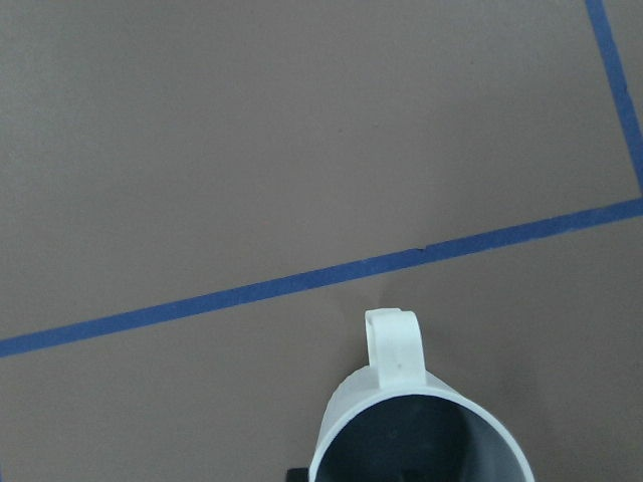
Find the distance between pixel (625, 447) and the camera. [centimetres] 25.2 cm.
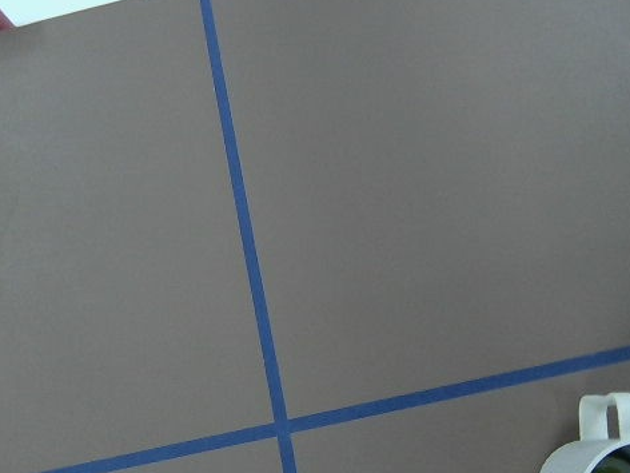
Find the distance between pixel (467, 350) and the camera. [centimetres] 46.7 cm.
